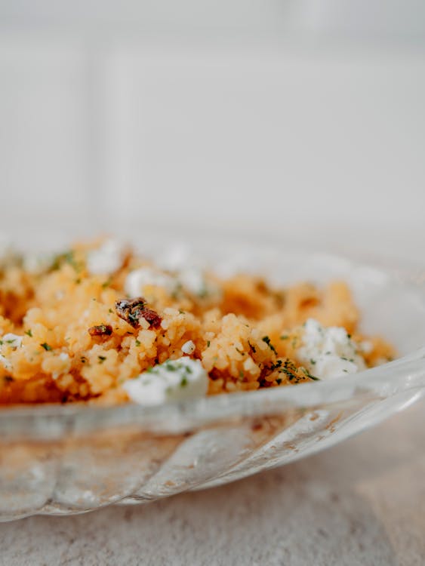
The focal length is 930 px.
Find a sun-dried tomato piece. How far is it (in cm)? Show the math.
Position in the image: (137, 312)
Edge pixels: (115, 304), (161, 321)
Apparent span = √((161 - 115)² + (321 - 304)²) = 49 px
True span ≈ 1.5 cm
Distance from the camera = focal length × true span / apparent span = 930 × 1.5 / 49 = 28.5 cm
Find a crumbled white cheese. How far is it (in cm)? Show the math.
Position in the image: (169, 382)
Edge pixels: (126, 392), (207, 374)
Apparent span = √((207 - 126)² + (392 - 374)²) = 83 px
True span ≈ 2.1 cm
Distance from the camera = focal length × true span / apparent span = 930 × 2.1 / 83 = 23.5 cm
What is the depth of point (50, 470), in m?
0.229
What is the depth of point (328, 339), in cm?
29.5
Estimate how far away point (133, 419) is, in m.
0.214
